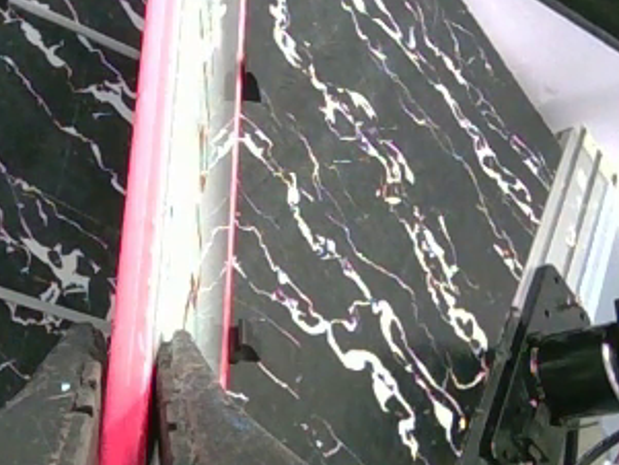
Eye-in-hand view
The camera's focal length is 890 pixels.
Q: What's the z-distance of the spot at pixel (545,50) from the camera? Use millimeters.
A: Maybe 823 millimeters.
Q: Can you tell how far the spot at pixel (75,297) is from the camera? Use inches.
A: That's 15.6 inches.
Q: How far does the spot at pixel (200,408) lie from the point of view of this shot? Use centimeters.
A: Estimated at 10.2 centimeters.
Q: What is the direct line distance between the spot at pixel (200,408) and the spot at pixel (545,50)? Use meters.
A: roughly 0.773 meters
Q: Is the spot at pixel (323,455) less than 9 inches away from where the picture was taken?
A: no
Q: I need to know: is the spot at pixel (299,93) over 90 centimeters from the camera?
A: no
